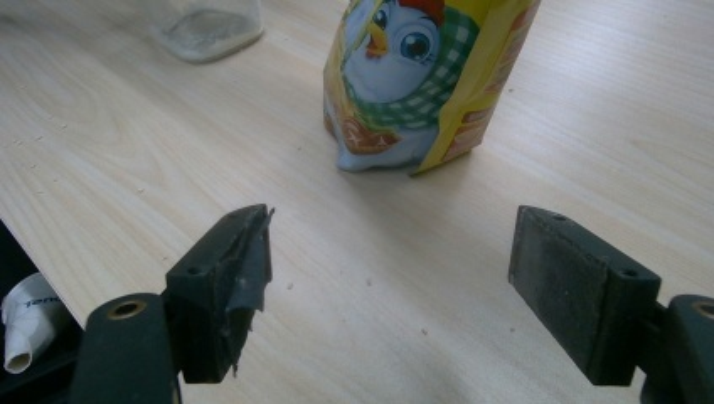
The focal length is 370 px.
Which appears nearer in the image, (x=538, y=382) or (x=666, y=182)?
(x=538, y=382)

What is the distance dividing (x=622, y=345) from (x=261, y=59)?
0.26m

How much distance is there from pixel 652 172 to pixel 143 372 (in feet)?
0.78

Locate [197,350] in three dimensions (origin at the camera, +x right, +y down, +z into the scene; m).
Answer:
(-0.029, 0.028, 0.067)

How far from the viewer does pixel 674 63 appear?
248mm

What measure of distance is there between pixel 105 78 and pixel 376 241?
0.22m

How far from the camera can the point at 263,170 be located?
0.20 meters

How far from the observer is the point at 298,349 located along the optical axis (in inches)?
5.52

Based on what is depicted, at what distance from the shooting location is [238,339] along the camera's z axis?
0.248 ft

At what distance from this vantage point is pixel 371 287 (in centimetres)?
15.5

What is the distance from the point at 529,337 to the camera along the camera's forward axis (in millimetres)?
142

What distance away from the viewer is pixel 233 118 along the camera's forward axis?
22.1 cm

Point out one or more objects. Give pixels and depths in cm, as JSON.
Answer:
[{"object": "yellow pouch", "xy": [421, 83], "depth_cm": 13.4}]

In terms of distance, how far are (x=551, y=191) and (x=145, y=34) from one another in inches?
12.02

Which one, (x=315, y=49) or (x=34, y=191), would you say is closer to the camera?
(x=34, y=191)

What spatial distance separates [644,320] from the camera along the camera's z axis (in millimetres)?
67

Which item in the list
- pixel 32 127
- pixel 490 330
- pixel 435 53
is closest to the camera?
pixel 435 53

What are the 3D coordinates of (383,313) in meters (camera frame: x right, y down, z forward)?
(0.011, 0.045, 0.148)
